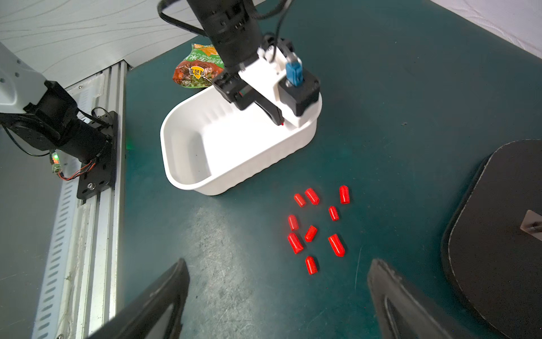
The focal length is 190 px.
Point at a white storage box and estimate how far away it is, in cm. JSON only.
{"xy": [221, 143], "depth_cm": 36.8}
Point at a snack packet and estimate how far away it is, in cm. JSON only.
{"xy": [202, 65], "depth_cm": 40.4}
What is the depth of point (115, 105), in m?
0.489
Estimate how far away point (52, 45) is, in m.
0.506
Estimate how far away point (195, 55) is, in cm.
42.1
